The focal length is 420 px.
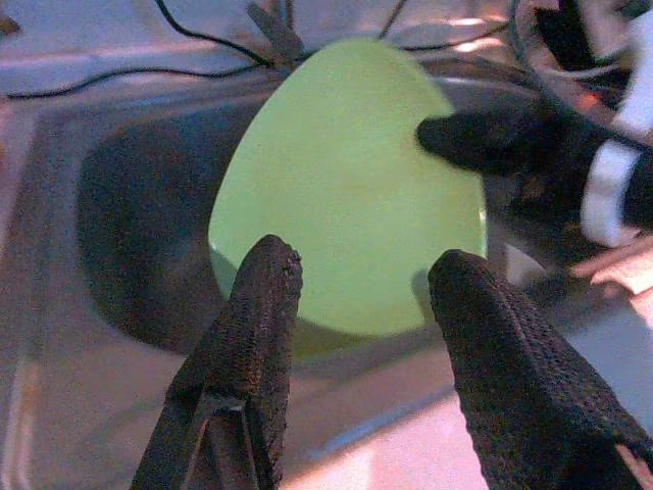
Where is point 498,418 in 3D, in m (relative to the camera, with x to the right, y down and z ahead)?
(0.029, 0.029, 0.070)

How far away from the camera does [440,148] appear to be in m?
0.223

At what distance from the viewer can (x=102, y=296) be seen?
225 mm

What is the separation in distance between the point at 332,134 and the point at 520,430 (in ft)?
0.764

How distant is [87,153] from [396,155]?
0.828 feet

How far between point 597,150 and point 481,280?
122mm

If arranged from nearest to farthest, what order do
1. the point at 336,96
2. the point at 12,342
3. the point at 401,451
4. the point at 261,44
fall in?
the point at 401,451 → the point at 12,342 → the point at 336,96 → the point at 261,44

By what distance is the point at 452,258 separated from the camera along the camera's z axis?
0.319ft

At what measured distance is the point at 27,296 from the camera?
7.82 inches

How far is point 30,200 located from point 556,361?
1.035ft

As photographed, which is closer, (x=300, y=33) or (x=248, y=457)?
(x=248, y=457)

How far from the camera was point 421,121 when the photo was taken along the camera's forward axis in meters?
0.233

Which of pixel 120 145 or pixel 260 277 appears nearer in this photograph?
pixel 260 277

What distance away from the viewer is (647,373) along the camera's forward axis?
0.175 meters

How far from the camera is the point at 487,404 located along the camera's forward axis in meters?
0.074

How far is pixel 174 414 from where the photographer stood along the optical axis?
0.062 m

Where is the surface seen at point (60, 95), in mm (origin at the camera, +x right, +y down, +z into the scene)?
(-276, -157, 423)

